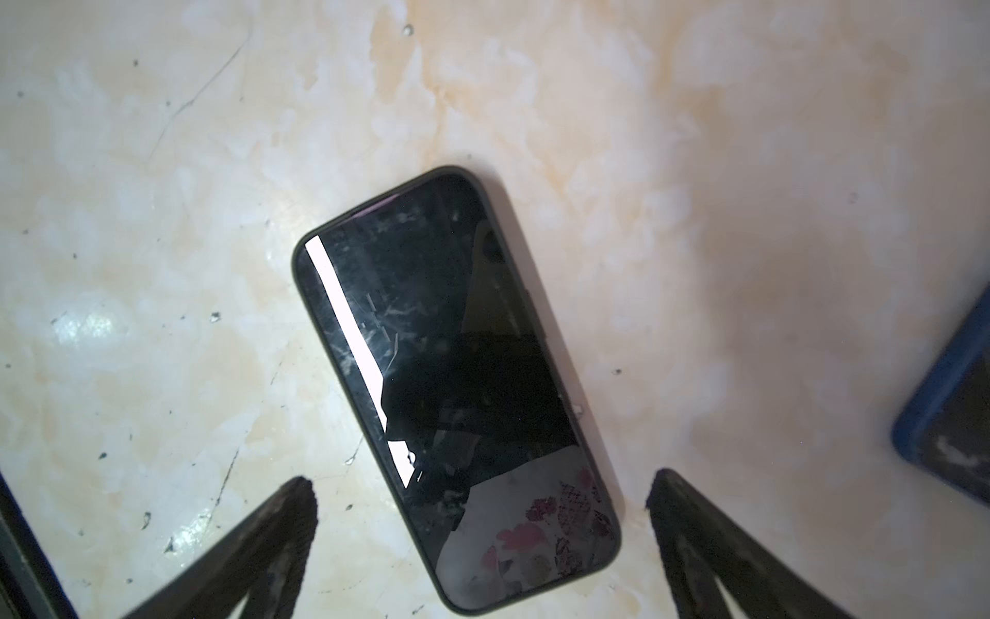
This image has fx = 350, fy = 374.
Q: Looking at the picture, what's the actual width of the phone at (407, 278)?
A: 7.3 centimetres
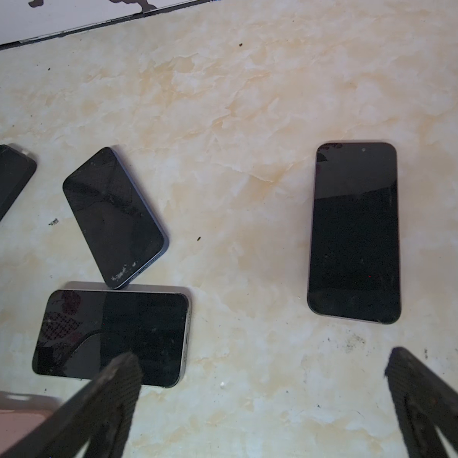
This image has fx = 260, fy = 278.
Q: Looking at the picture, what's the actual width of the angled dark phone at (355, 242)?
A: 6.9 centimetres
